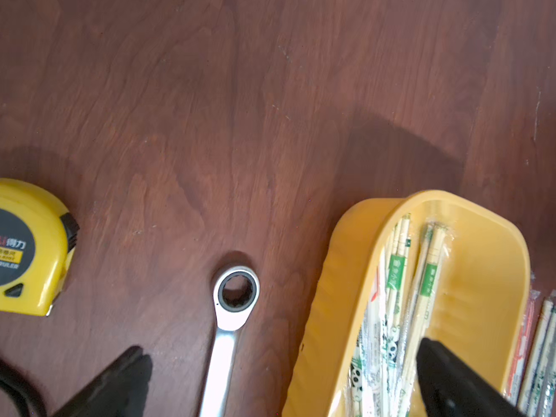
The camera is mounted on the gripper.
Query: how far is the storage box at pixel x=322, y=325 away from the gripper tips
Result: About 111mm
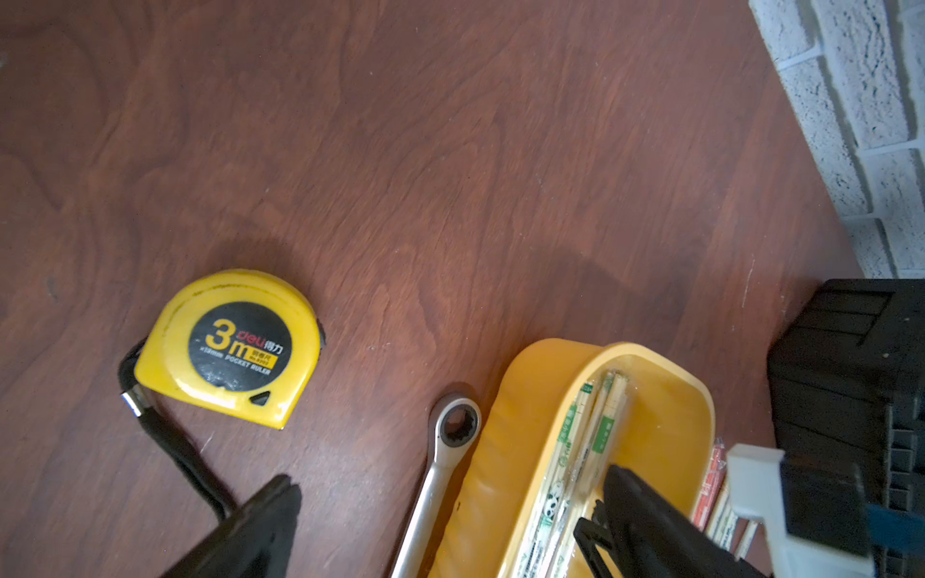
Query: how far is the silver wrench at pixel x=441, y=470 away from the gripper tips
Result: About 117mm
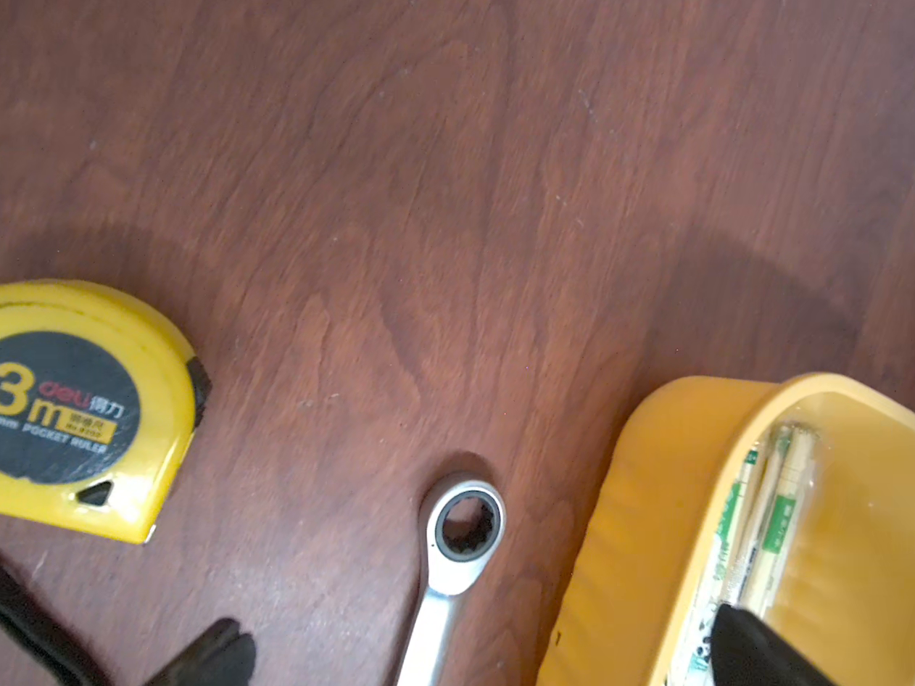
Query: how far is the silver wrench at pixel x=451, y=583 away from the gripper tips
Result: About 90mm
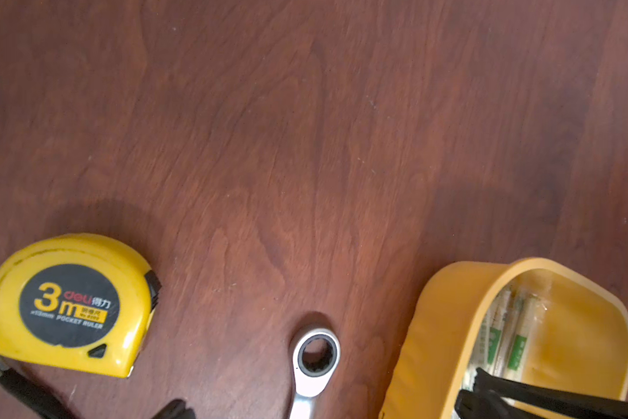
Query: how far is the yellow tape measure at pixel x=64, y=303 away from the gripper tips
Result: About 121mm
